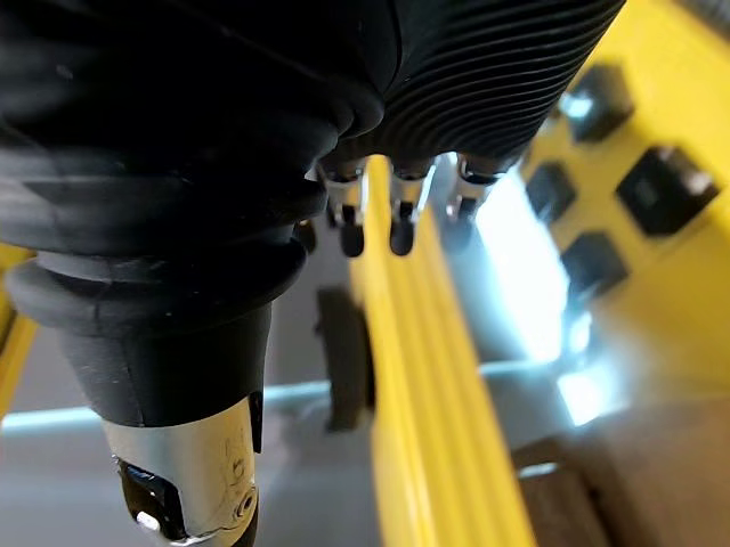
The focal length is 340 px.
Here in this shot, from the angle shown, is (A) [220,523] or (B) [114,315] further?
(A) [220,523]

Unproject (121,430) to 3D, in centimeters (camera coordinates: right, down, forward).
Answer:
(-4.4, 2.7, 6.5)

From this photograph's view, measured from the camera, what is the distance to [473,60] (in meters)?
0.067

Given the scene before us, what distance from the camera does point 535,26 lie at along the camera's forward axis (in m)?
0.063

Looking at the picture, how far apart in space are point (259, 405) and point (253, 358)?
0.065 ft

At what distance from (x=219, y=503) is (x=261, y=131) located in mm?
83

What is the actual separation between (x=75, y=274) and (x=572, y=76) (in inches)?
4.26

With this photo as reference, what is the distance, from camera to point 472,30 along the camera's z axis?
0.202 ft

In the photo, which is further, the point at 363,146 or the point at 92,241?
the point at 363,146

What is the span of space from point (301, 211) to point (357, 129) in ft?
0.071

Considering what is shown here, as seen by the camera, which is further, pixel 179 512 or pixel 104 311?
pixel 179 512

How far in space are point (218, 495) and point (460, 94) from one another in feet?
0.346

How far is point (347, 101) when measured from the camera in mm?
59

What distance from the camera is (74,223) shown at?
4.5cm

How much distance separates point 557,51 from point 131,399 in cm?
10.4

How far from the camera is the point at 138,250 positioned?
0.048 metres

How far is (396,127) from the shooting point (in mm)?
88

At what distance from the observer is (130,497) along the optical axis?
7.5 centimetres

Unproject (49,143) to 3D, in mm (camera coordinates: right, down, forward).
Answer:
(-37, -17, 41)

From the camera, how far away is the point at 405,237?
0.590 ft

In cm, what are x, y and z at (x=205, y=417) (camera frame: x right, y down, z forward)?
(-3.0, 2.6, 7.0)
